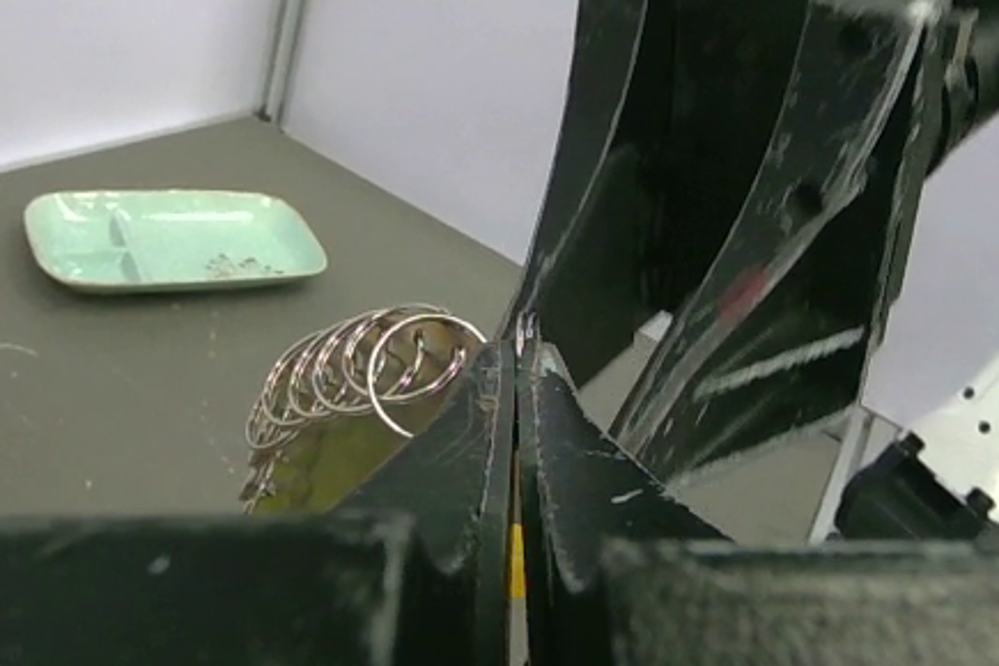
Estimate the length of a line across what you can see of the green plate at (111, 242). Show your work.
True size ~ 21.9 cm
Edges: (28, 241), (315, 241)
Size in the image = 315 - 28 = 287 px
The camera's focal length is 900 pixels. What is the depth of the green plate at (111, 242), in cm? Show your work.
Distance from the camera = focal length * true size / size in the image = 900 * 21.9 / 287 = 68.7 cm
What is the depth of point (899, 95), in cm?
17.6
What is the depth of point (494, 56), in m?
0.912
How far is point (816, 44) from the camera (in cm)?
17.6
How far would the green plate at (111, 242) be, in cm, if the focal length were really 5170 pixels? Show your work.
Distance from the camera = focal length * true size / size in the image = 5170 * 21.9 / 287 = 394.5 cm
